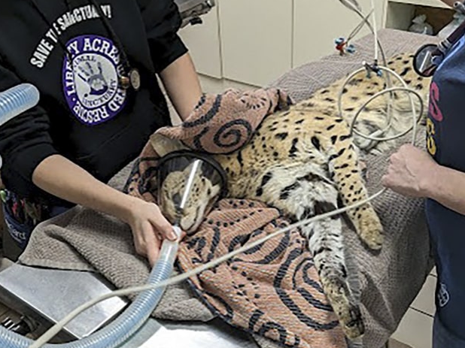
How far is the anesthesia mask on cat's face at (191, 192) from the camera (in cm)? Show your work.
Edges: (190, 151), (190, 234)
Physical size ≈ 17.1 cm
Size in the image = 234 - 151 = 83 px
Focal length ≈ 630 px
Distance from the camera = focal length · physical size / size in the image = 630 · 17.1 / 83 = 129.8 cm
